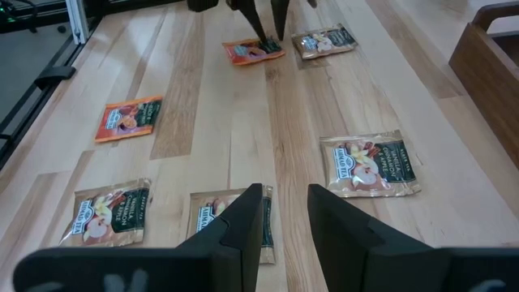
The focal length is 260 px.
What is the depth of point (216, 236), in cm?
6.3
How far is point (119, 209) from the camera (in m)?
0.240
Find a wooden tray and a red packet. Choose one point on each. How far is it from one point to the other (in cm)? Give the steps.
Wooden tray: pixel (483, 62), depth ~ 25.1 cm
Red packet: pixel (128, 120), depth ~ 32.0 cm
Gap in the image plane ~ 37.9 cm
Depth gap = 32.0 - 25.1 = 6.9 cm
Distance = sqrt(gap in the image plane**2 + depth gap**2) = sqrt(37.9**2 + 6.9**2) = 38.5 cm
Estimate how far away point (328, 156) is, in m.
0.248
